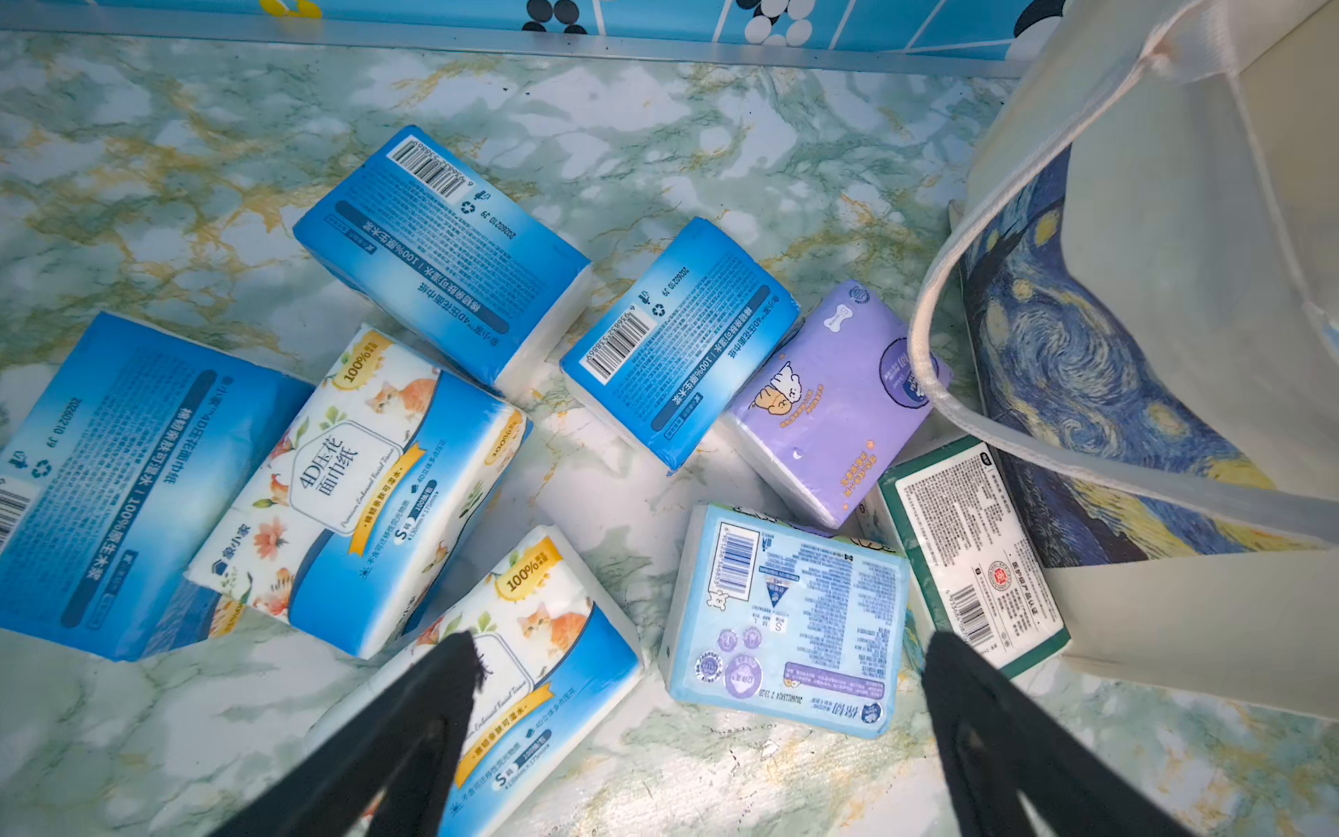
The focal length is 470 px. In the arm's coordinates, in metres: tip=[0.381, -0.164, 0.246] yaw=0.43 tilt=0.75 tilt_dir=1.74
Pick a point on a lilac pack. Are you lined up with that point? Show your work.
Lilac pack: at (830, 408)
Going straight down, the gripper lands at: (615, 563)
Gap right in the image: about 0.125 m
Gap up in the image: about 0.089 m
Image right, in the arm's axes = (cos(yaw), sin(yaw)) = (cos(0.43), sin(0.43)) = (0.909, 0.417)
Image up, in the arm's axes = (-sin(yaw), cos(yaw)) = (-0.417, 0.909)
Move = gap right * image right + gap up * image up = 0.125 * (0.909, 0.417) + 0.089 * (-0.417, 0.909) = (0.077, 0.133) m
New position = tip + move = (0.381, -0.164) + (0.077, 0.133) = (0.458, -0.031) m
Distance to move = sqrt(0.077^2 + 0.133^2) = 0.154 m
Lined up (within 0.02 m)? 0.154 >= 0.02, so no
